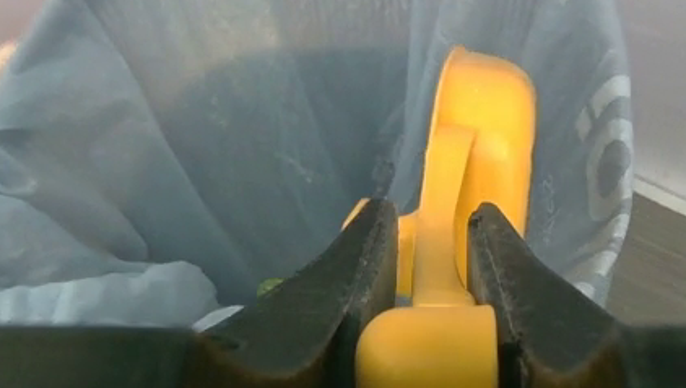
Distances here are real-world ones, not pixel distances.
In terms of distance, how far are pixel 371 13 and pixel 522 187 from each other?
206 millimetres

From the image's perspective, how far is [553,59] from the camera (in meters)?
0.32

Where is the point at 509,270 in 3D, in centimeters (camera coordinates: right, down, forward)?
(2.4, 1.1, 10.2)

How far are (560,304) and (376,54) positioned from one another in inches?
12.16

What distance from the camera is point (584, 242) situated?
0.794ft

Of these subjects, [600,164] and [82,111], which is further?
[82,111]

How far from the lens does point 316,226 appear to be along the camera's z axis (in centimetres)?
42.4

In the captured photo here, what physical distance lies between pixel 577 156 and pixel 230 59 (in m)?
0.19

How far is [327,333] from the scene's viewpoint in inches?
3.18

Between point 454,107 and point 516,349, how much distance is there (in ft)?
0.44

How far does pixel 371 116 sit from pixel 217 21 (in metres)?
0.10

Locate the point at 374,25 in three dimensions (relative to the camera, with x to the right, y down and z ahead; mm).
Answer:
(17, -91, 375)

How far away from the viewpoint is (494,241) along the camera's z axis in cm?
11.7

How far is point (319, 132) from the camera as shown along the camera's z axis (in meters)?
0.41

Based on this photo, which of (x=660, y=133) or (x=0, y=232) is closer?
(x=0, y=232)

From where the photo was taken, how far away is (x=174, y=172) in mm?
374

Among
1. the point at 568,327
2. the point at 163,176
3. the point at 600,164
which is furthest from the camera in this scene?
the point at 163,176

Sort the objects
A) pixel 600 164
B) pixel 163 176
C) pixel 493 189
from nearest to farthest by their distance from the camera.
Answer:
pixel 493 189 < pixel 600 164 < pixel 163 176

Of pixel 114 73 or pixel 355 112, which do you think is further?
pixel 355 112

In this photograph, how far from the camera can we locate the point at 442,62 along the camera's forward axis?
1.200 feet

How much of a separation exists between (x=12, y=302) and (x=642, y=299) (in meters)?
0.46

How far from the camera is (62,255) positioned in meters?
0.28

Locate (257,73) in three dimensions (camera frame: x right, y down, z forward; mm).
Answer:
(-45, -65, 386)
